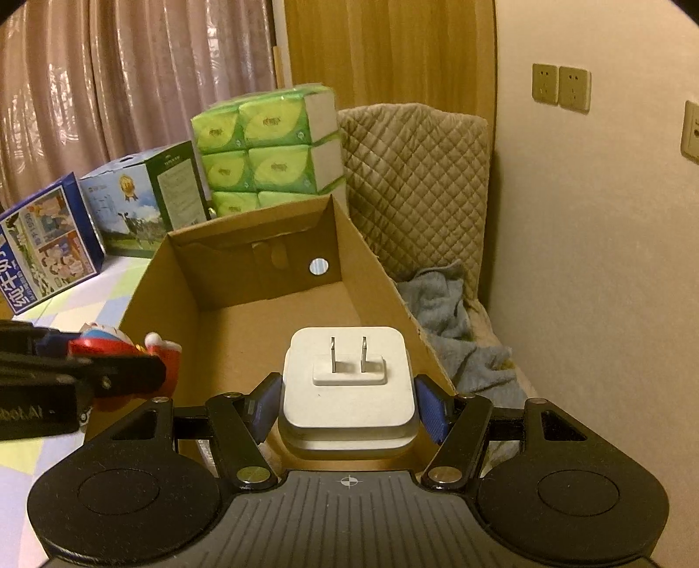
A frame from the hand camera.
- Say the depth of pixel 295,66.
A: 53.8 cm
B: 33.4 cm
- A
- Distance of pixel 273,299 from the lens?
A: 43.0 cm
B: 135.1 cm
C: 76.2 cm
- A
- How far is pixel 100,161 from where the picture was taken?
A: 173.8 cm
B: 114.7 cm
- B
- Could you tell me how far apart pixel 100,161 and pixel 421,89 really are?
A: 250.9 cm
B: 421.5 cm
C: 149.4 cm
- C
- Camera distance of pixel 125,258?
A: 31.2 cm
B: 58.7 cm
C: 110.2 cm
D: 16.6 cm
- B
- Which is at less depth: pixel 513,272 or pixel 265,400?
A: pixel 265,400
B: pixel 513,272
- A
